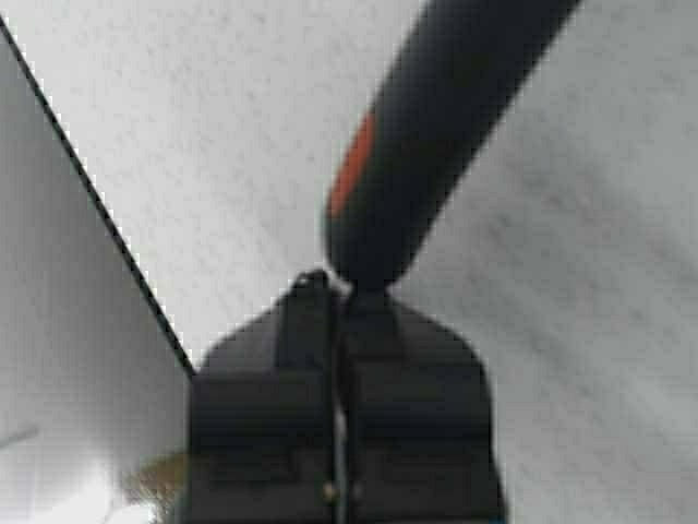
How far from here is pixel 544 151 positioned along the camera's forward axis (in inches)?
4.60

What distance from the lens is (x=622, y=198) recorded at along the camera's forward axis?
10.9 cm
